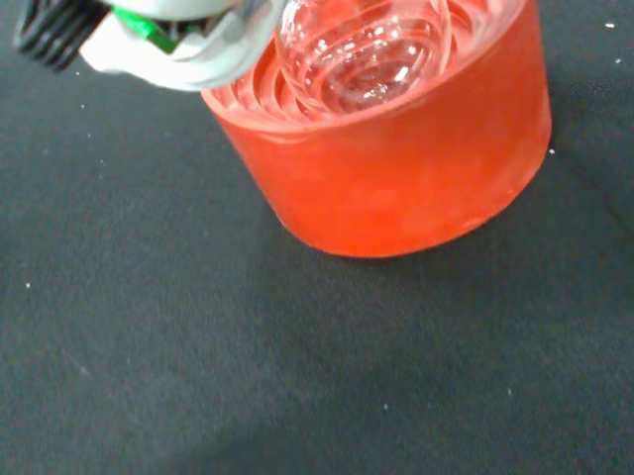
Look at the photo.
Which has the lower depth value, the point at (470, 432) or the point at (398, 332)? The nearer one is the point at (470, 432).
How far away from the viewer does the stand seen at (396, 158) sit? About 5.7 in from the camera.
How far off is the point at (281, 206) from the stand seen at (396, 158)? They're about 1.8 in apart.
